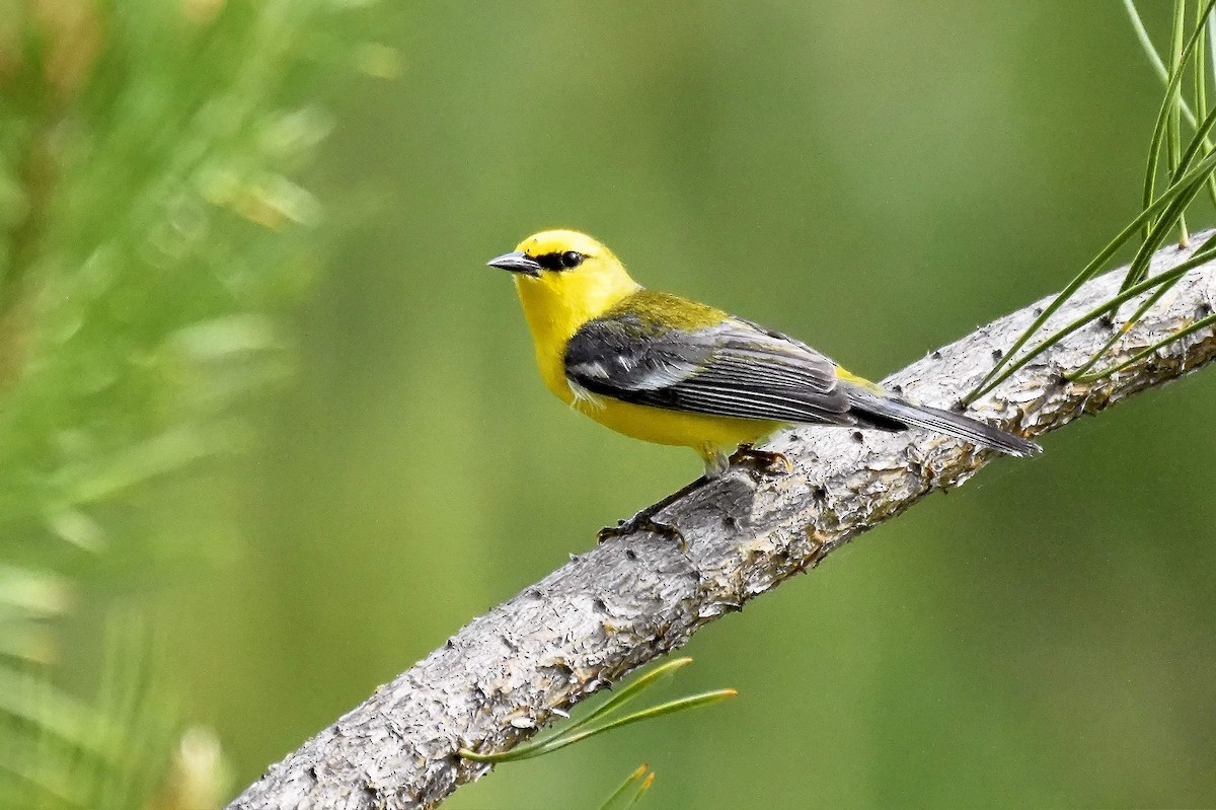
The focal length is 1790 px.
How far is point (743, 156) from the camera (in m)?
0.410
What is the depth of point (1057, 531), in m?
0.376
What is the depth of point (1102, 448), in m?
0.379
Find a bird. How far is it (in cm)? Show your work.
Location: (692, 361)
Edges: (487, 264), (1033, 454)
Apparent size = √((1033 − 487)² + (454 − 264)²) = 578 px
Real size ≈ 11.4 cm
Distance = focal length × real size ÷ apparent size = 1790 × 11.4 ÷ 578 = 35.3 cm
